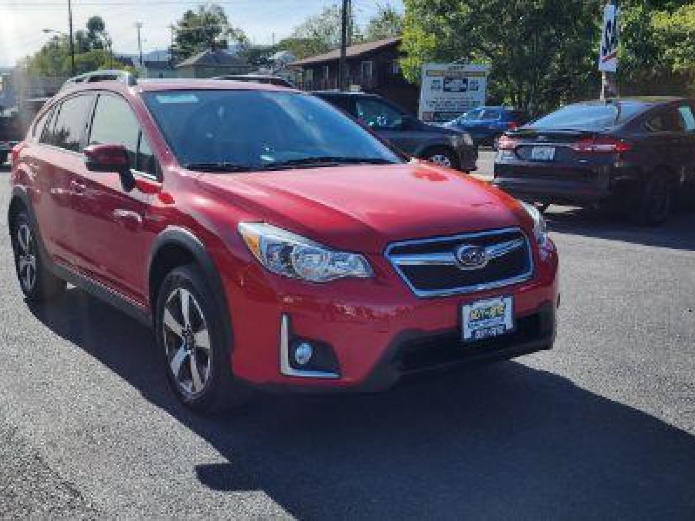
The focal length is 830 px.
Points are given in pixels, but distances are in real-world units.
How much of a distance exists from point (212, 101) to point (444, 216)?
5.97 feet

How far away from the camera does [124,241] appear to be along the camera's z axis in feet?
15.0

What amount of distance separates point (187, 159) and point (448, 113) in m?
30.0

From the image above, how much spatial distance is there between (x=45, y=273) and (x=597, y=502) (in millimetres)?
4260

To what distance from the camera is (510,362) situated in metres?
5.00

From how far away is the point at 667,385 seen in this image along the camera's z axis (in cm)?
459

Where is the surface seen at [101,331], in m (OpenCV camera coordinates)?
(-1.68, 0.49, 5.56)

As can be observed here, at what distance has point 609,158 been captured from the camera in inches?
364

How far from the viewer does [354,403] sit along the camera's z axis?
428 cm

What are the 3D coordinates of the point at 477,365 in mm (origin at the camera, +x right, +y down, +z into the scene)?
(584, 475, 3769)

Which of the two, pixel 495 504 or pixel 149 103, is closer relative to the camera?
pixel 495 504

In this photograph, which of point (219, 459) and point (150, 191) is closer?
point (219, 459)

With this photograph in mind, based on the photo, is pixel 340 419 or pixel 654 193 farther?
pixel 654 193

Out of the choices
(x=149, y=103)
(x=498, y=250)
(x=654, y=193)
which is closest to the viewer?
(x=498, y=250)

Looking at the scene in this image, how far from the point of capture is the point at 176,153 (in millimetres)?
4411

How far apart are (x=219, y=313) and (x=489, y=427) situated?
4.58ft

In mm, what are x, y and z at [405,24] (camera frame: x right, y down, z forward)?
(3214, -13090, 46016)

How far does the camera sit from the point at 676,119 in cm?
1016

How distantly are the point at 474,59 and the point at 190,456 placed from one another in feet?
122

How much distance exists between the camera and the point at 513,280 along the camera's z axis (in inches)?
153

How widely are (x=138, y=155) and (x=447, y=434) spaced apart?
2284 mm

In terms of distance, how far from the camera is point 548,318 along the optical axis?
406 centimetres

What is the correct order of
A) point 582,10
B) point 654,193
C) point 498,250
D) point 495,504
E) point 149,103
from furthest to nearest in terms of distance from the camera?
point 582,10 > point 654,193 > point 149,103 > point 498,250 > point 495,504
